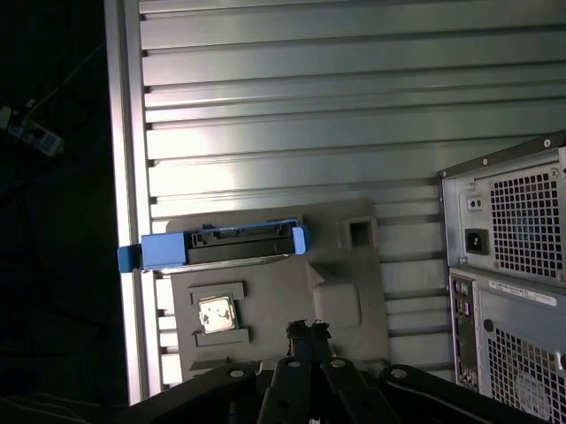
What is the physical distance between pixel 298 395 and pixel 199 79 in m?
0.36

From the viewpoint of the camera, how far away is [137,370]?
0.36m

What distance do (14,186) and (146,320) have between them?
1.09 metres

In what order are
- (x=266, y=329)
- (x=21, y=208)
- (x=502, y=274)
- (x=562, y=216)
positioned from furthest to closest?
(x=21, y=208), (x=266, y=329), (x=502, y=274), (x=562, y=216)

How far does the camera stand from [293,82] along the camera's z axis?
0.37 m

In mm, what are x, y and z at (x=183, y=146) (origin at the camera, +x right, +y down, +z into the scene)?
(-106, -74, 371)

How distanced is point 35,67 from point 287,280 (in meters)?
1.28

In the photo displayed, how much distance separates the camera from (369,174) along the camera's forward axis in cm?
37.3

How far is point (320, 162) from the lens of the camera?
373 millimetres

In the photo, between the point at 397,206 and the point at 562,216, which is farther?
the point at 397,206

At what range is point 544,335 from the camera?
0.772ft

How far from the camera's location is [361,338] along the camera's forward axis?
1.195ft

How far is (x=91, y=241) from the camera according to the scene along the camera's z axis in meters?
1.15

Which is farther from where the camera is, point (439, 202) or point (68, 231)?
point (68, 231)

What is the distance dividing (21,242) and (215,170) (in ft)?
3.61

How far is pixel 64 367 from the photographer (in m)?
1.13

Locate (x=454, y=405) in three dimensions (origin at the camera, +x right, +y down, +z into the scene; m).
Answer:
(0.043, 0.048, 0.087)

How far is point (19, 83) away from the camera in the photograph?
3.789ft

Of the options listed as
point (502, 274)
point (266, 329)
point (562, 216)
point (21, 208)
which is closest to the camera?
point (562, 216)

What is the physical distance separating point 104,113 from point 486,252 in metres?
1.22

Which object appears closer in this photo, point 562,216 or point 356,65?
point 562,216

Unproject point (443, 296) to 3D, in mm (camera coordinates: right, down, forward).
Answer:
(171, 86, 372)

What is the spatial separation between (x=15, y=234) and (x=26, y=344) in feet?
1.19
